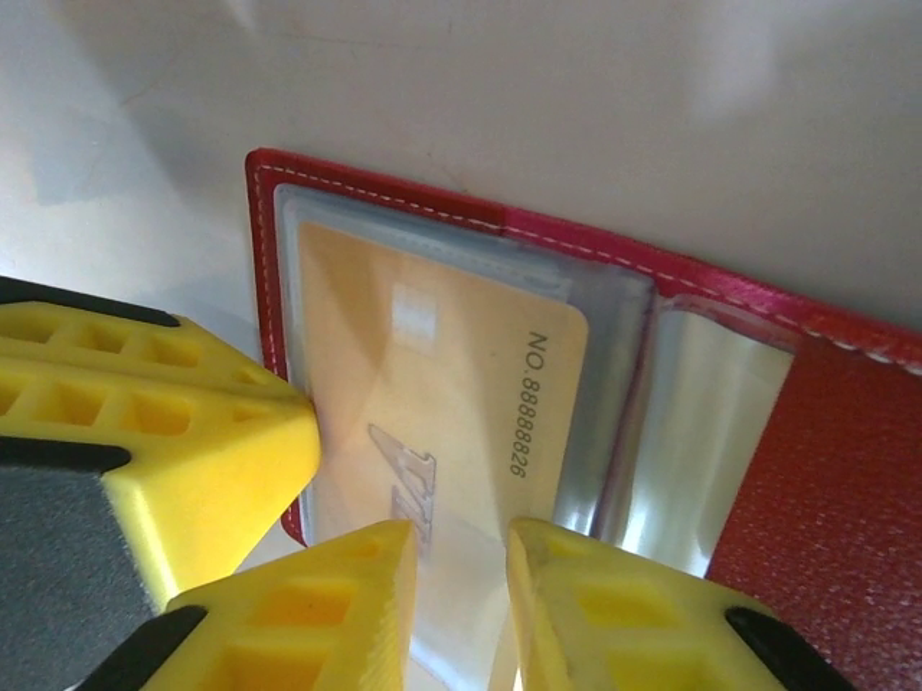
Q: If the robot was trying to centre the red card holder seen at 821,540, did its aim overshoot to the right? Format: JSON
A: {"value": "no"}
Q: From the camera's own point of view, is the red card holder seen at 821,540 toward its right or left? Format: JSON
A: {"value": "right"}
